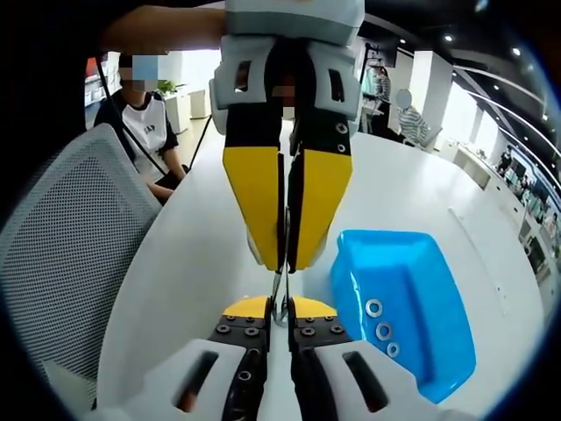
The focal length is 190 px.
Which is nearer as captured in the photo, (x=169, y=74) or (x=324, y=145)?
(x=324, y=145)

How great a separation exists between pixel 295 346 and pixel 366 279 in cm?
13.8

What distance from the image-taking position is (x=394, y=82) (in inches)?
103.25

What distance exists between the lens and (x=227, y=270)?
0.172 m

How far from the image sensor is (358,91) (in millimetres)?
74

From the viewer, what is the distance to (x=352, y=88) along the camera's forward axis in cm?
7.4

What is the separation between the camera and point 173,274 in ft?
0.522

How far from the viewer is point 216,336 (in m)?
0.062

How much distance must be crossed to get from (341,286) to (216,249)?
0.131 meters

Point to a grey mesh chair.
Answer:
(61,255)

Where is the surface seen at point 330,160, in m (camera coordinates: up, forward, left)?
(0.021, 0.067, -0.018)

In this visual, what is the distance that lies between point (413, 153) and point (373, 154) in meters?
0.278

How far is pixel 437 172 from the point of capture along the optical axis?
46.8 cm

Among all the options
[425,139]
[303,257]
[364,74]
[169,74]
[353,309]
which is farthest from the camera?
[169,74]

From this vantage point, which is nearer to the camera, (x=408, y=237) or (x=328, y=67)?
(x=328, y=67)

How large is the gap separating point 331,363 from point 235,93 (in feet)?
0.366

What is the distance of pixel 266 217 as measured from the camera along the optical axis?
0.065m

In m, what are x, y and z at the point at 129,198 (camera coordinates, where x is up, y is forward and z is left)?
(0.021, 0.185, 0.203)
